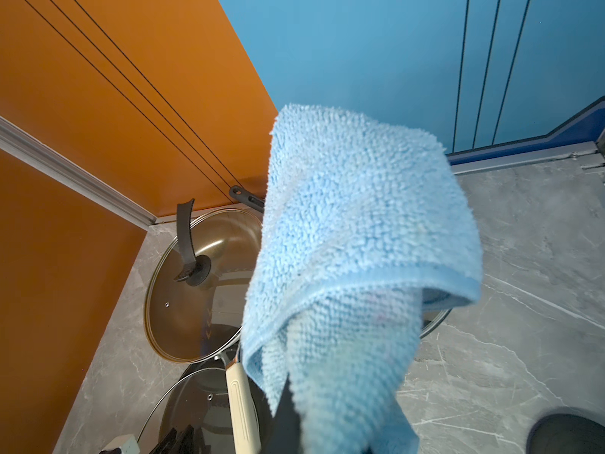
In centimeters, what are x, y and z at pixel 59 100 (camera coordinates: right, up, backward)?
(-49.6, 24.2, -54.2)

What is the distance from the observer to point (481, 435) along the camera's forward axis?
339 millimetres

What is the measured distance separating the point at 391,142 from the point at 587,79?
55.8 cm

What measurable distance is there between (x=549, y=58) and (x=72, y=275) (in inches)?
43.64

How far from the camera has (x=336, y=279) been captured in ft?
0.223

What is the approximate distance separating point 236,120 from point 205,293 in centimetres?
36.5

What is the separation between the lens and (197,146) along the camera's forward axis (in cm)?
60.8

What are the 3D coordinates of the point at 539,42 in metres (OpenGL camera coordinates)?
(0.348, 0.251, -0.348)

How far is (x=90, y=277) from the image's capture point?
0.749m

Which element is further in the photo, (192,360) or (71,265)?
(71,265)

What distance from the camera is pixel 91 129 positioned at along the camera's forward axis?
0.600 meters

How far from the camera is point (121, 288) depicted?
0.817 meters

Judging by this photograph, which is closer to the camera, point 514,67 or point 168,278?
point 514,67

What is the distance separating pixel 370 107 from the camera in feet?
1.539

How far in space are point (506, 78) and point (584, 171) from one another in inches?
8.83

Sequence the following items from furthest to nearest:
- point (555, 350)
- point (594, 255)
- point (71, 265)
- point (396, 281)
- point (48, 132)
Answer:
point (71, 265), point (48, 132), point (594, 255), point (555, 350), point (396, 281)

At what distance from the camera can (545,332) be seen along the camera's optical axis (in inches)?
14.04

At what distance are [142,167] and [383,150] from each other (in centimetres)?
76.7

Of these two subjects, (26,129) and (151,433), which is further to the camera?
(26,129)

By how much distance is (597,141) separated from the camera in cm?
45.6

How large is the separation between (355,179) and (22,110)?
823 millimetres

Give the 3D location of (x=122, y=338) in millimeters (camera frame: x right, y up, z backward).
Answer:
(-463, -268, -691)

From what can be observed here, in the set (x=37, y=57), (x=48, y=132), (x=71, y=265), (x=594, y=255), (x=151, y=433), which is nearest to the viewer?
(x=594, y=255)
